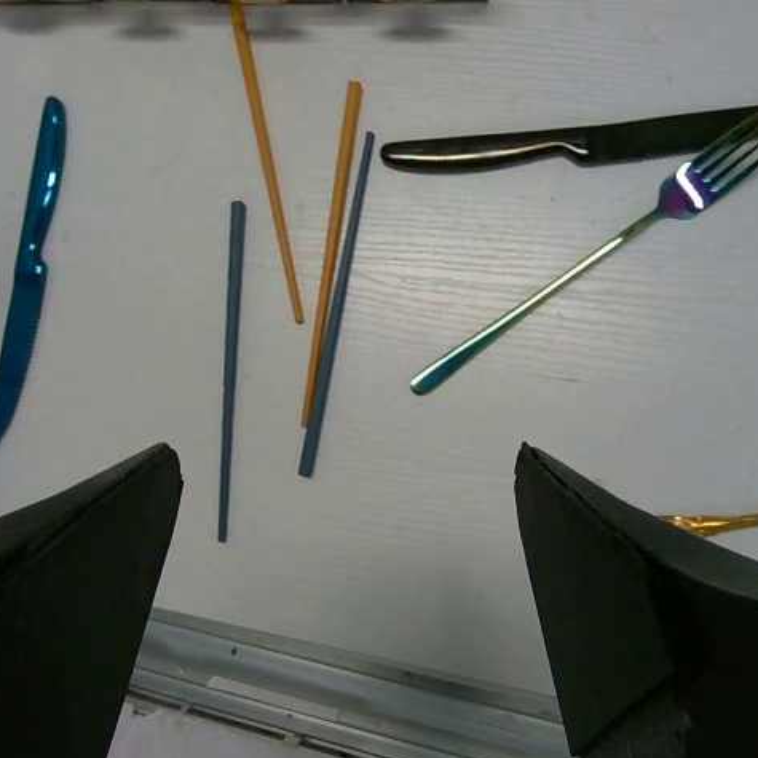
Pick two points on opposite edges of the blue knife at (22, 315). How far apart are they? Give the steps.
Real size: about 20.5 cm
Opposite edges: (2, 437), (60, 102)
Size in pixels = sqrt((60 - 2)^2 + (437 - 102)^2) = 340 px
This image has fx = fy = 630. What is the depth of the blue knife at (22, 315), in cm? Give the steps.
Distance = focal length * real size / size in pixels = 630 * 20.5 / 340 = 38.0 cm
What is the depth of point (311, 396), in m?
0.336
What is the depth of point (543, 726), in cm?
30.9
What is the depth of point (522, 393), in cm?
31.6
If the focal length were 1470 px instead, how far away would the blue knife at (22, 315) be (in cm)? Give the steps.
Distance = focal length * real size / size in pixels = 1470 * 20.5 / 340 = 88.6 cm
